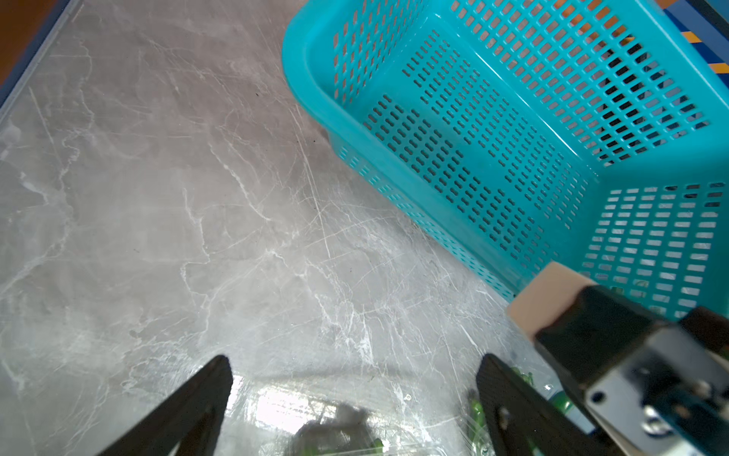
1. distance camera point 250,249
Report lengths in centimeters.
23.2 cm
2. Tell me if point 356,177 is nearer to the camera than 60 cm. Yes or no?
yes
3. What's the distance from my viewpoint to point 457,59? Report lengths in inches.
11.6 in
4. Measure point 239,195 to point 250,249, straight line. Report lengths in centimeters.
4.7 cm
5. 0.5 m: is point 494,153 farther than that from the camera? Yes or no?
no
